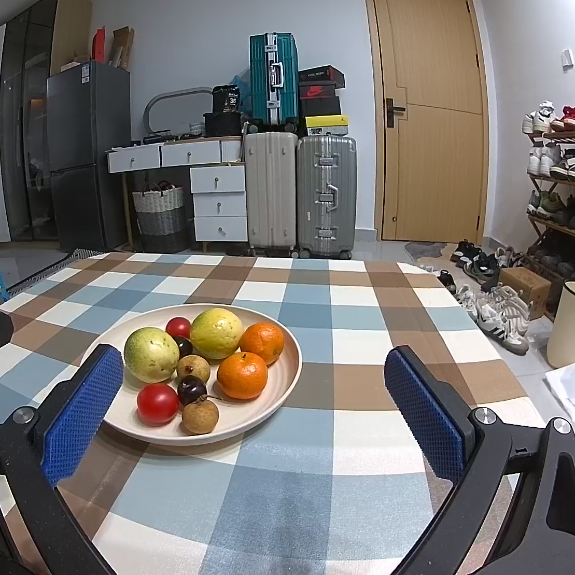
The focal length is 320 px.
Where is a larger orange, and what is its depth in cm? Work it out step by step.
Location: (243, 372)
Edge pixels: (217, 371), (267, 379)
Span in the image = sqrt((267 - 217)**2 + (379 - 371)**2) = 51 px
Real span ~ 4.1 cm
Distance = focal length * real span / span in the image = 320 * 4.1 / 51 = 25.7 cm
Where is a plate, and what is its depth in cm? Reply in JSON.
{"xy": [283, 367], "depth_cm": 28.0}
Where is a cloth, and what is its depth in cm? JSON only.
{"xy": [330, 487], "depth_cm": 16.4}
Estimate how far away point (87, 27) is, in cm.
211.1
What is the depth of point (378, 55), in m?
1.978
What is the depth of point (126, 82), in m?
2.152
